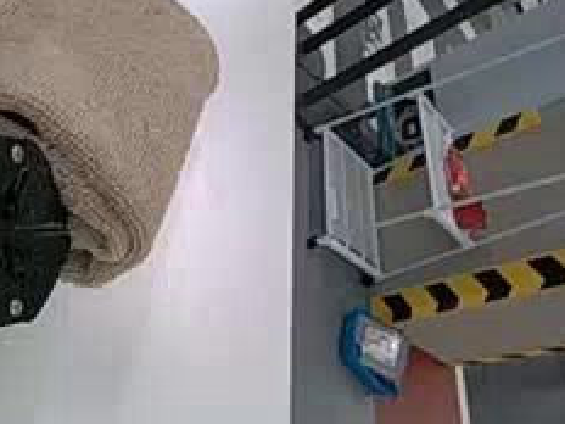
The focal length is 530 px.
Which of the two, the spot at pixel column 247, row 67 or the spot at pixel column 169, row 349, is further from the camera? spot at pixel column 247, row 67
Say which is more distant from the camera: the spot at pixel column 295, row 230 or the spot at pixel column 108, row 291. spot at pixel column 295, row 230
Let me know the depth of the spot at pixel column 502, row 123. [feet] 7.3
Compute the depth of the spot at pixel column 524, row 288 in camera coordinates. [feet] 6.2
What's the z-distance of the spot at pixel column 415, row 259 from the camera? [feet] 7.1
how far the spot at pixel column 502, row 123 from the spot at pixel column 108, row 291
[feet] 7.3
